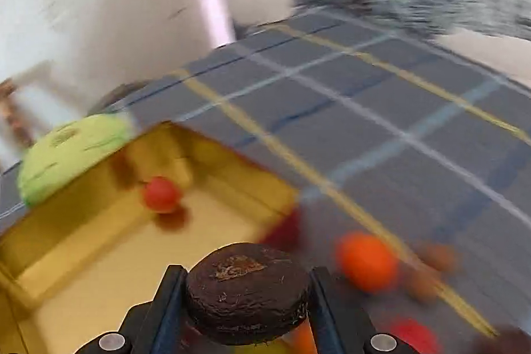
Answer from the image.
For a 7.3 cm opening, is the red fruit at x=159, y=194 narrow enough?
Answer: yes
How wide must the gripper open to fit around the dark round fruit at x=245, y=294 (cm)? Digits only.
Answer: 3.6
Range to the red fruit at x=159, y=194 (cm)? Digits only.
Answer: 29.8
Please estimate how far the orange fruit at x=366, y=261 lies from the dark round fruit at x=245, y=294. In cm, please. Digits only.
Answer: 12.8
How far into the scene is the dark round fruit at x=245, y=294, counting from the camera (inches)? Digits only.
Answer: 3.9
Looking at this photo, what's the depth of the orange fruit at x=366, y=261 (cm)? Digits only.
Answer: 20.3
